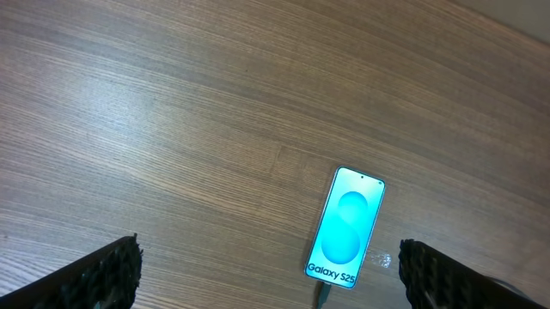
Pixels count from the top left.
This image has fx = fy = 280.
> Is the phone's width under 9.5 centimeters? (yes/no)
yes
> What is the true length of the phone, not its size in pixels, in cm?
14.6 centimeters
